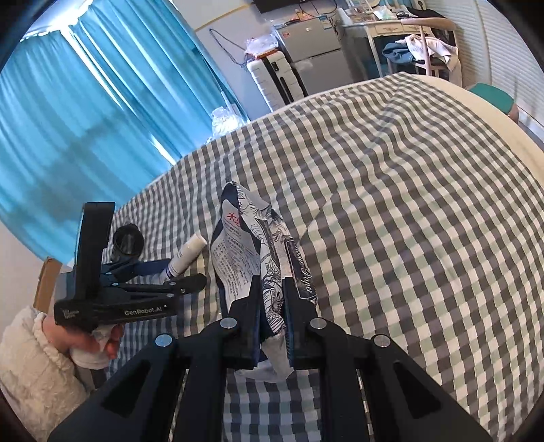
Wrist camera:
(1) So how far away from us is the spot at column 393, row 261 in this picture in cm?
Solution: about 14.6 cm
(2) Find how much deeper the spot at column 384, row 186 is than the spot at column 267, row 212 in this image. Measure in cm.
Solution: about 3.8 cm
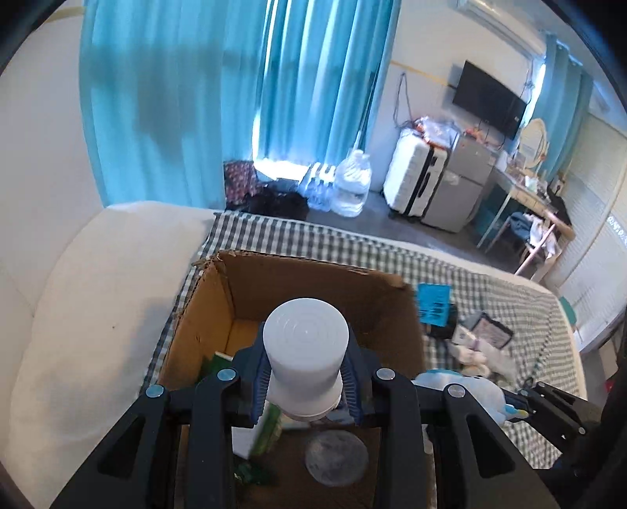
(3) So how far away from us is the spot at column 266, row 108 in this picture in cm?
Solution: about 159.5 cm
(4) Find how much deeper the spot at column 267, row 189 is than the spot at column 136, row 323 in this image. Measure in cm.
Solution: about 121.1 cm
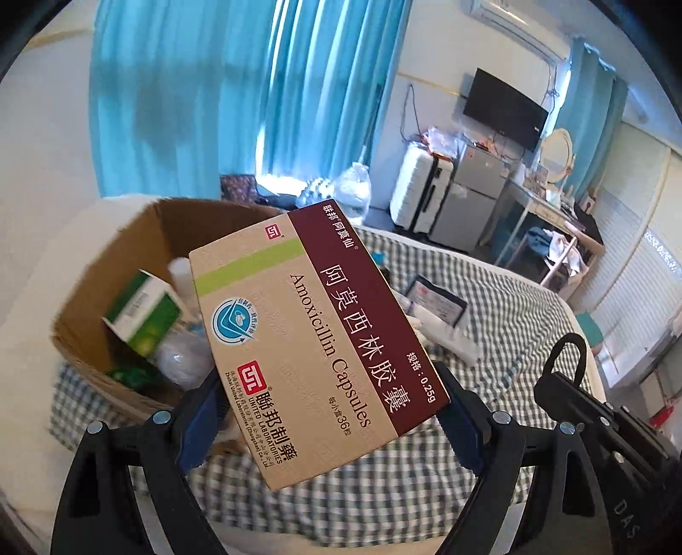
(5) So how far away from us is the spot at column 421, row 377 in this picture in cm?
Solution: about 8.6 cm
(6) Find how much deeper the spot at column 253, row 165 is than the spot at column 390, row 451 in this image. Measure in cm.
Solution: about 154.8 cm
